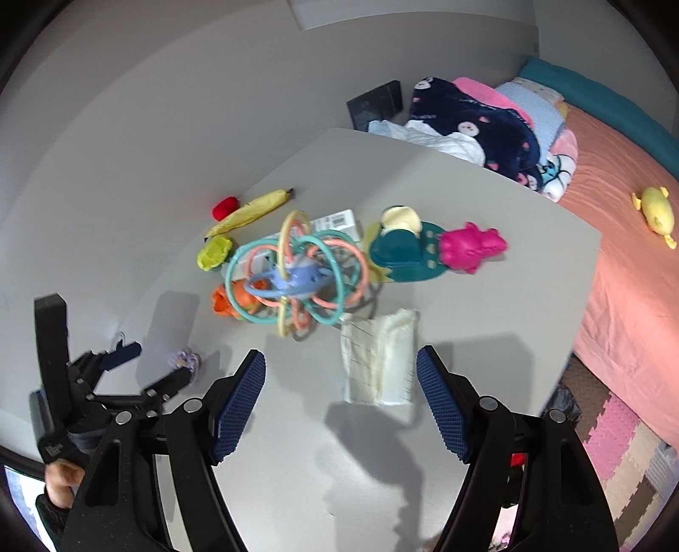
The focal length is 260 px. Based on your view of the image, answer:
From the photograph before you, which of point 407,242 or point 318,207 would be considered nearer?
point 407,242

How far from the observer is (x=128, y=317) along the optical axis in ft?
1.153

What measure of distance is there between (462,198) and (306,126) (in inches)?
12.26

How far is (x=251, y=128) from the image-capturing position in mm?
349

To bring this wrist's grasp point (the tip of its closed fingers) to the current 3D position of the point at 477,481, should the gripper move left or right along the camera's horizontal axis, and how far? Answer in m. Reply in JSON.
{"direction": "right", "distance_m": 0.033}

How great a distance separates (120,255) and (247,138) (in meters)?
0.280

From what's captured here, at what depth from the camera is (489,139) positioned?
380 mm

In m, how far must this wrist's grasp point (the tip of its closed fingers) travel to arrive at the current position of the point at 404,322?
0.089

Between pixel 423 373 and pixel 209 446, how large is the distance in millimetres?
90

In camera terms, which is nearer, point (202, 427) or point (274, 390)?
point (202, 427)

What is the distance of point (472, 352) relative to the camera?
19.2 centimetres

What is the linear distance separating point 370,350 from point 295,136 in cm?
40.0

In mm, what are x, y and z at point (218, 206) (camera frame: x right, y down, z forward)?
(-191, -125, 368)

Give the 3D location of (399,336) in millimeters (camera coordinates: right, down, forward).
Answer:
(47, 40, 199)

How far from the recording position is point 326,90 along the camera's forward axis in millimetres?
389

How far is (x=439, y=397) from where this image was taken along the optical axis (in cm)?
8.8

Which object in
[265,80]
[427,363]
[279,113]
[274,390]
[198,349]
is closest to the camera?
[427,363]

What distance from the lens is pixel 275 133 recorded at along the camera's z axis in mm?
383

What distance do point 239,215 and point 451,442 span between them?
13.90 inches

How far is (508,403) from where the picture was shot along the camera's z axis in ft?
0.528

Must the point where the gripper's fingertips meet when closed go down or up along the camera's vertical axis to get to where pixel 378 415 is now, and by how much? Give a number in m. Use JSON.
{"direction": "down", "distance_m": 0.068}

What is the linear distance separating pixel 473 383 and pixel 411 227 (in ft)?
0.469

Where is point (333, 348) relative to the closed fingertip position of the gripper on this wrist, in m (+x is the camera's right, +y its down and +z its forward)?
(-0.007, 0.020, 0.102)

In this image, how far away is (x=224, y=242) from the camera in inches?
12.35

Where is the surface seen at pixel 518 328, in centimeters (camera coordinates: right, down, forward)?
(15.8, 3.7, 18.8)

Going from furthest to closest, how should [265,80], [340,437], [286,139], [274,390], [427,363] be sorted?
[286,139] > [265,80] > [274,390] > [340,437] > [427,363]
